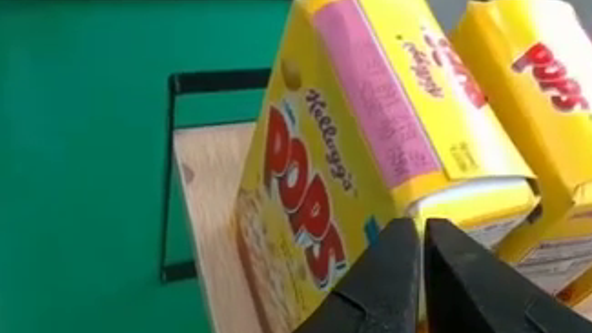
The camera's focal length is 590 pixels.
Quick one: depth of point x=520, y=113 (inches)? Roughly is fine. 6 inches
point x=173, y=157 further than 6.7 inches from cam Yes
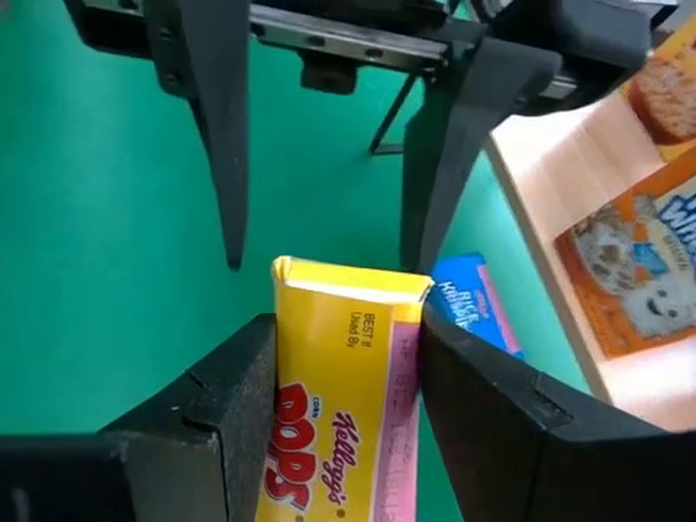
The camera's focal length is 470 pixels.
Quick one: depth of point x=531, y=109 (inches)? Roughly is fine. 7 inches
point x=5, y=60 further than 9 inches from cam Yes
